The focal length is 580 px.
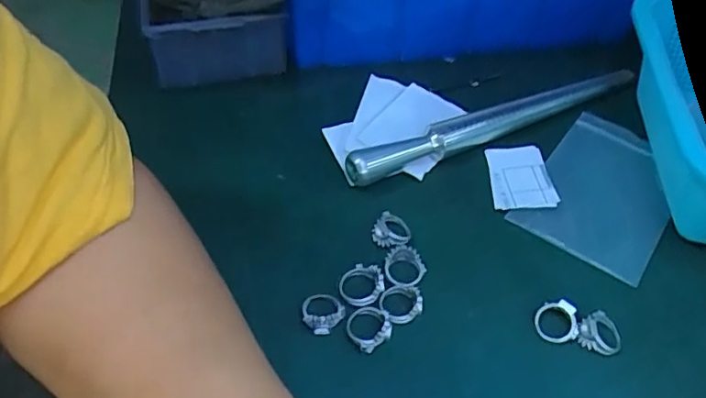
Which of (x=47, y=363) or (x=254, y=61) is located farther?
(x=254, y=61)

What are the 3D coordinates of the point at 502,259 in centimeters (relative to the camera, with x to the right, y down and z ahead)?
(8.6, 3.5, 33.2)

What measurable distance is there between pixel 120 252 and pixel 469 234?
0.195 metres

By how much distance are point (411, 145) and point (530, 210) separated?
84 millimetres

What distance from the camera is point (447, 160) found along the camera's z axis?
37.7cm

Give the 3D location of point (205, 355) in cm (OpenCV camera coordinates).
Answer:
(-5.7, 6.0, 22.4)

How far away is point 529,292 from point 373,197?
106 mm

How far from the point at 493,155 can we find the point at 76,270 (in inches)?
10.22

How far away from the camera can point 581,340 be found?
0.294 m

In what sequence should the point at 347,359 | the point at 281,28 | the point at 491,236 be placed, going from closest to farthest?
the point at 347,359, the point at 491,236, the point at 281,28

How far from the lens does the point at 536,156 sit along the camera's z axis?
0.375 meters

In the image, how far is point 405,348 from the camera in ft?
0.964

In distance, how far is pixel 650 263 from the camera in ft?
1.078

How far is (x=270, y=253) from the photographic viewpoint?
1.139 ft

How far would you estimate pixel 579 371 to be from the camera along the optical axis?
11.31 inches

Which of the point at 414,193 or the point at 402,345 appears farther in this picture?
the point at 414,193

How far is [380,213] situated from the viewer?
1.125 ft

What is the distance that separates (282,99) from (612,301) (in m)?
0.280

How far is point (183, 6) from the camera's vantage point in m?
0.466

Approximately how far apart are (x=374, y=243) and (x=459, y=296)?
0.056 metres

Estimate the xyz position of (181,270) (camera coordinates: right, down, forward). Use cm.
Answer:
(-7.4, 3.1, 25.0)

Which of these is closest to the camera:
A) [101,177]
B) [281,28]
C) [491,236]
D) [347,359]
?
[101,177]

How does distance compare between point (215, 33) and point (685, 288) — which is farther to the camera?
point (215, 33)
